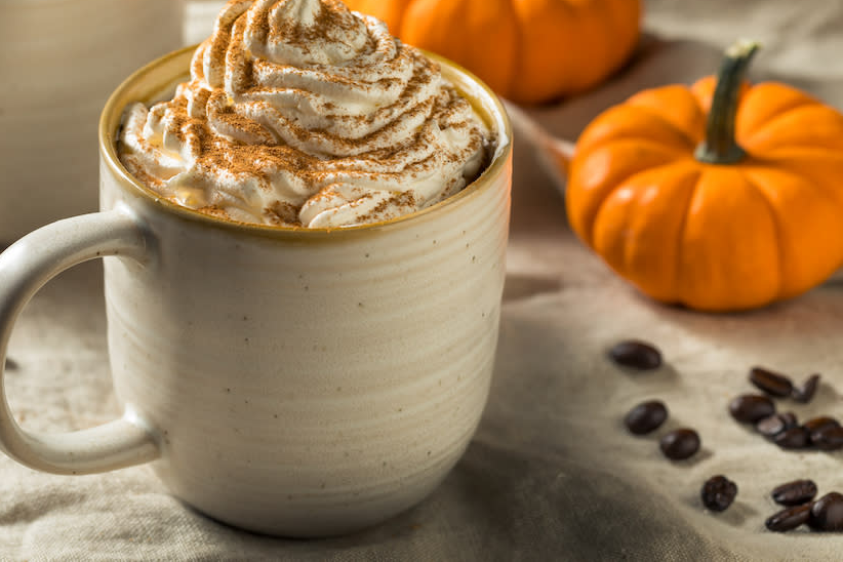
Q1. How far off is the mug handle near (1,323) from whoever took this picture?
[a] 427.2cm
[b] 91.3cm
[c] 42.2cm
[d] 197.5cm
A1. c

Q2. Could you work out the distance between the spot at pixel (758,453) and the golden mug rim edge near (263,228)?
[a] 12.0cm
[b] 17.2cm
A2. b

Q3. depth from camera for the white ceramic mug near (268,343)
[a] 10.6cm
[b] 86.1cm
[c] 21.3cm
[d] 42.8cm
A3. d

Q4. I'd like to know which is nearer the camera: the spot at pixel (758,453) or the golden mug rim edge near (263,228).
[a] the golden mug rim edge near (263,228)
[b] the spot at pixel (758,453)
A4. a

Q5. Work out how far the whipped cream swirl near (306,120) is from the camera's viewpoint.
[a] 44.5cm
[b] 79.3cm
[c] 141.1cm
A5. a

Q6. What depth would a depth sensor at the camera report for the spot at pixel (514,50)?
[a] 67.7cm
[b] 259.7cm
[c] 132.6cm
[d] 34.5cm
A6. a

Q7. Tell me the distance from the viewpoint to the spot at pixel (384,246).
[a] 42.1cm
[b] 22.6cm
[c] 78.3cm
A7. a

Q8. What is the depth value of the spot at pixel (604,306)?
[a] 214.6cm
[b] 111.7cm
[c] 412.4cm
[d] 58.1cm
A8. d

